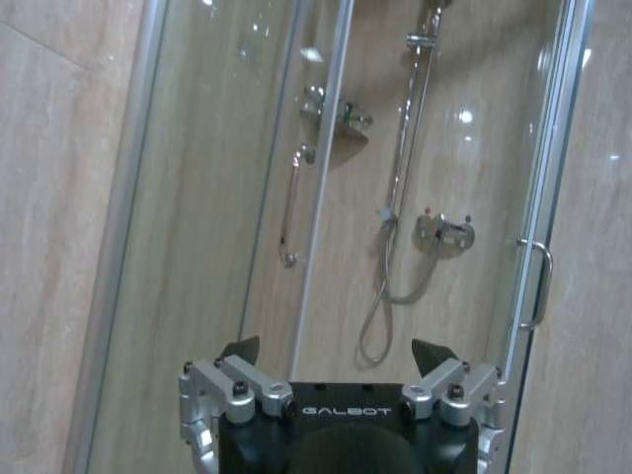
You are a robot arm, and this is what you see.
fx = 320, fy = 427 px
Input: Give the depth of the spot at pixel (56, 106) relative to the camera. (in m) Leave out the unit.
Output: 0.539
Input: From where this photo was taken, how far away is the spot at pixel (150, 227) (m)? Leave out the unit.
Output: 0.660
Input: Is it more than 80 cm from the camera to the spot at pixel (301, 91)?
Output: No.
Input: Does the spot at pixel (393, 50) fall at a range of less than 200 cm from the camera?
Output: Yes.
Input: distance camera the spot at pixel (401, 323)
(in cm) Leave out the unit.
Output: 114.0
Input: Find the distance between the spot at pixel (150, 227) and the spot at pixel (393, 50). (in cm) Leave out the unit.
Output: 100.5
